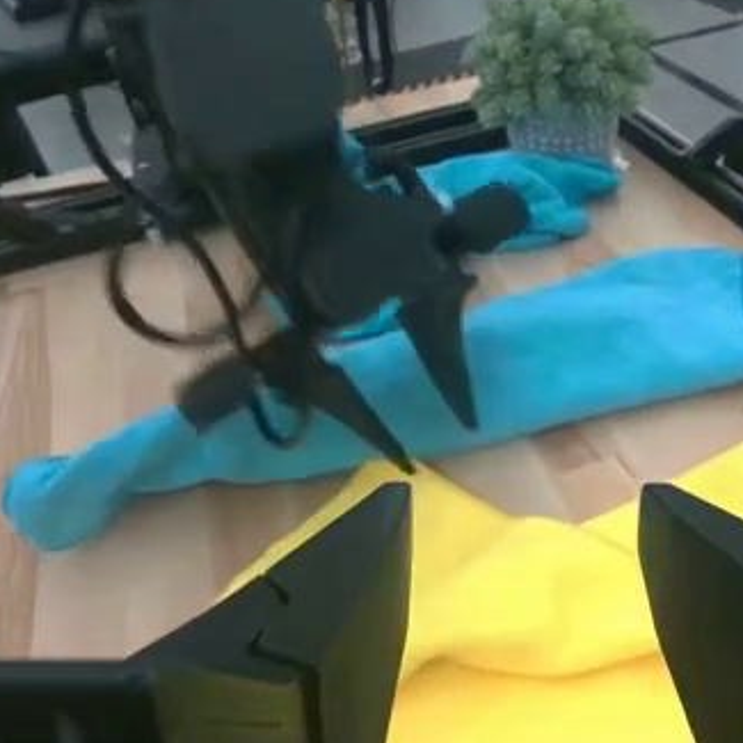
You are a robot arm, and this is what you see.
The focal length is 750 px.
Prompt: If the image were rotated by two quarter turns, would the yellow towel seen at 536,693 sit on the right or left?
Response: left

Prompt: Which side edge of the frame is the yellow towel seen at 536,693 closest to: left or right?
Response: right

